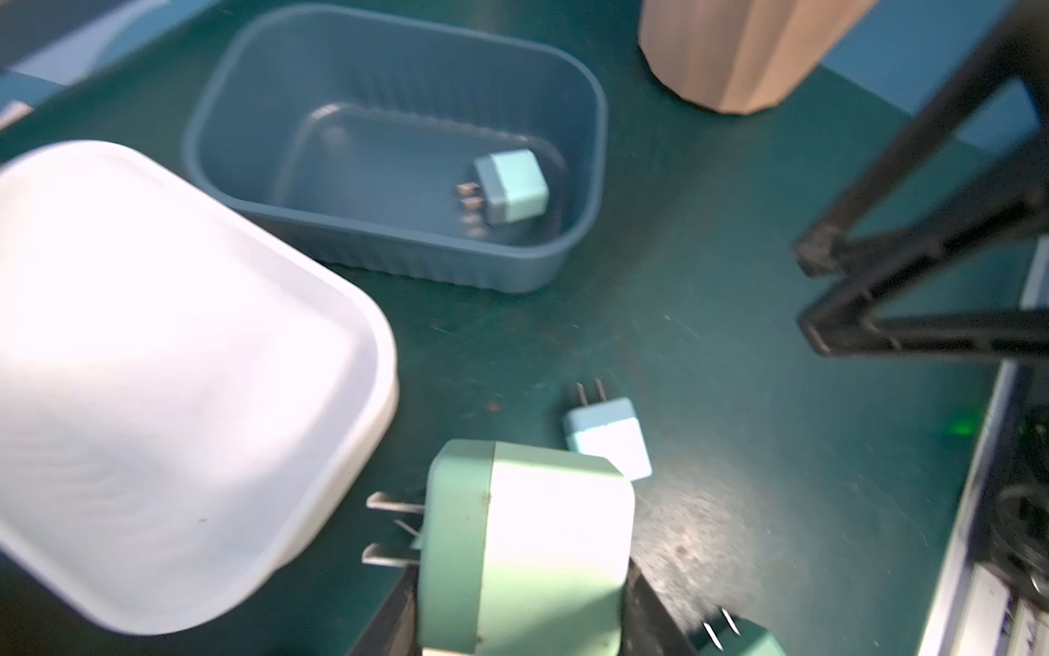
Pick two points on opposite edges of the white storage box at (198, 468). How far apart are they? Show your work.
Real span ≈ 19.3 cm
Opposite edges: (198, 190), (198, 624)
Span in pixels = 624 − 190 = 434 px
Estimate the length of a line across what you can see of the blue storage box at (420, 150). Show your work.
Real span ≈ 24.1 cm
Opposite edges: (196, 109), (601, 183)
Span in pixels = √((601 − 196)² + (183 − 109)²) = 412 px
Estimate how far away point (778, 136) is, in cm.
32.8
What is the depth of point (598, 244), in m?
0.280
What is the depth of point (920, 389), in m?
0.266
